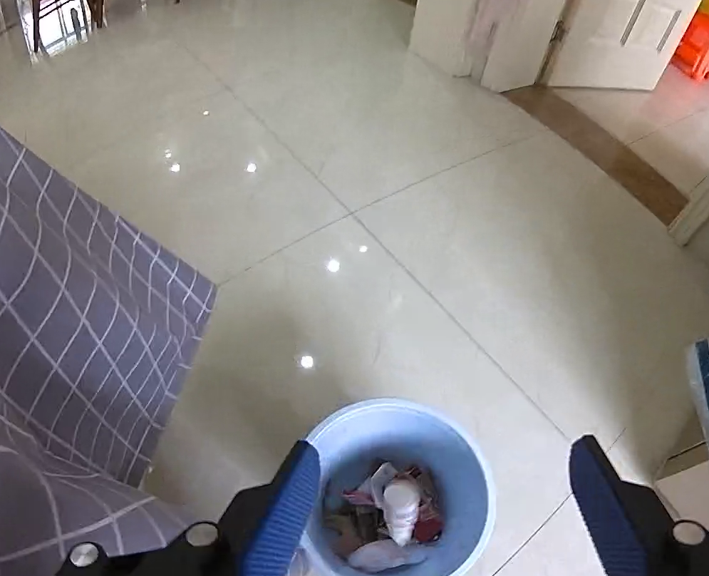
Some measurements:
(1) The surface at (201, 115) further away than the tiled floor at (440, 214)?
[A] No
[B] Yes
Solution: [B] Yes
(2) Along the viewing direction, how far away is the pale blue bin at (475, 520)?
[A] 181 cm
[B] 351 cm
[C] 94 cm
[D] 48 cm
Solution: [D] 48 cm
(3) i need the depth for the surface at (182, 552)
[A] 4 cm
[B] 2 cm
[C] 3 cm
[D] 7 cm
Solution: [D] 7 cm
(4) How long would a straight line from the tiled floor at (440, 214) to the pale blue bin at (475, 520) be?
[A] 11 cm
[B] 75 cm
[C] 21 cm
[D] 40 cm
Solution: [B] 75 cm
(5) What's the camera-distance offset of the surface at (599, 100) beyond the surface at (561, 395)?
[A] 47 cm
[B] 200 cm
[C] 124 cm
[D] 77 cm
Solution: [D] 77 cm
